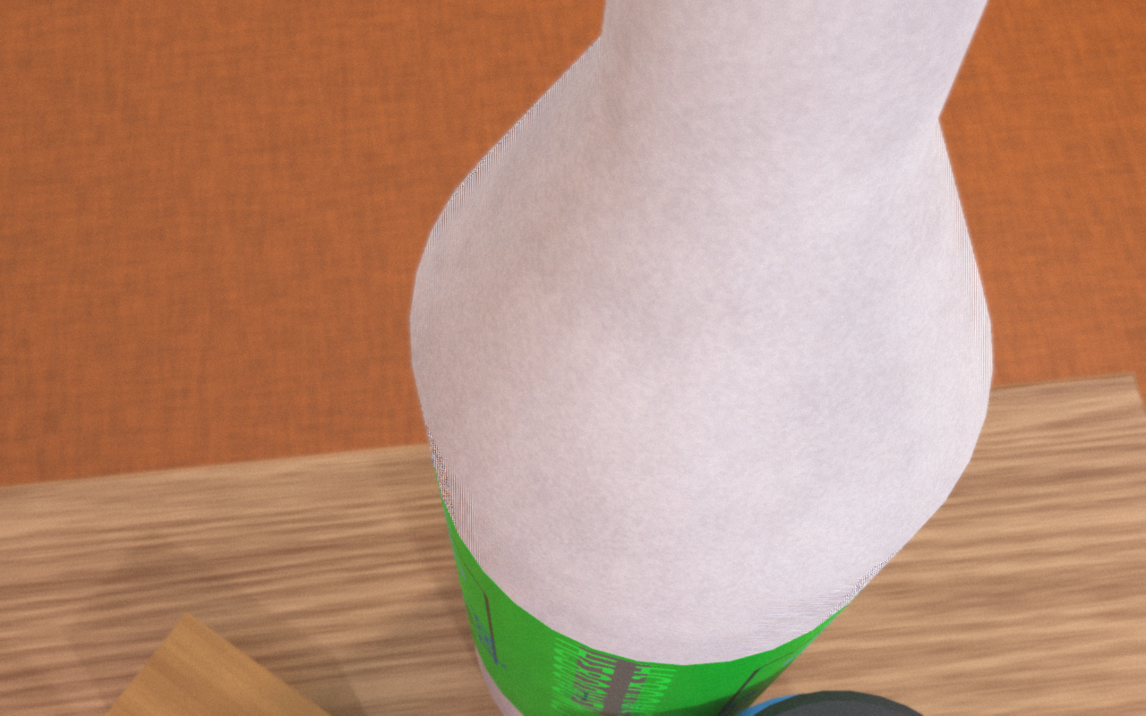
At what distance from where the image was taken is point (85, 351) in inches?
52.02

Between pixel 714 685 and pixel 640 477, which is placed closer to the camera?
pixel 640 477

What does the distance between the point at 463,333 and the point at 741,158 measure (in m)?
0.05

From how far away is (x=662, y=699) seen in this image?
21.7 cm

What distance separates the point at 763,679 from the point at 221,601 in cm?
17.0

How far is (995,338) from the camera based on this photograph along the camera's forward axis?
135.2 cm

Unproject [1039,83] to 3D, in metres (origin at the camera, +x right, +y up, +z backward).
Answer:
(0.526, 0.310, -1.480)

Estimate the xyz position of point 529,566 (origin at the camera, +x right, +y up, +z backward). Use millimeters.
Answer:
(-5, -26, -166)

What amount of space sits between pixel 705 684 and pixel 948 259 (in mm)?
94

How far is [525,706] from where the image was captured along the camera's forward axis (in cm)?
27.8

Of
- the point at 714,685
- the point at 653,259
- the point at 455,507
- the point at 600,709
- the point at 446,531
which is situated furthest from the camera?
the point at 446,531

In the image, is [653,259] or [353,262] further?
[353,262]

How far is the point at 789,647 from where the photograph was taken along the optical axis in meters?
0.20

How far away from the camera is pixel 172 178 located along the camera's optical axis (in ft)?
4.60

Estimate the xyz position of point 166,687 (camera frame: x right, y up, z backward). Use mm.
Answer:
(-96, -78, -309)

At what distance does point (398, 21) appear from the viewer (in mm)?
1492

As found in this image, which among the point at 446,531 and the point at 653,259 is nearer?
the point at 653,259

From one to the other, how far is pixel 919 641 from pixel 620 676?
164mm

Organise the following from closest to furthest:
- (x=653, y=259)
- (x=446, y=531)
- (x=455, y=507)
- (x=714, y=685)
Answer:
1. (x=653, y=259)
2. (x=455, y=507)
3. (x=714, y=685)
4. (x=446, y=531)

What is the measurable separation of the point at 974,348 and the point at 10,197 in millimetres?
1402

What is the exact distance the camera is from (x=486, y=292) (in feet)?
0.48

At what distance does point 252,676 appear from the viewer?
12.22 inches

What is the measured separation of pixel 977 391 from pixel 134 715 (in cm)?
22.5
